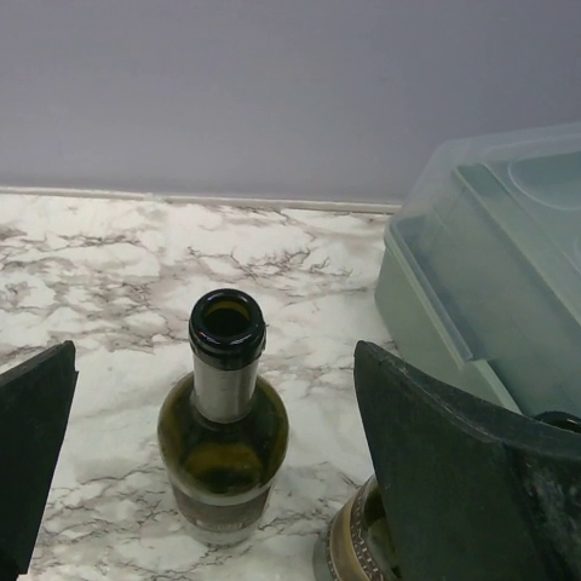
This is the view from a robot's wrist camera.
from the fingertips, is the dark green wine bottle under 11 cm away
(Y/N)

Y

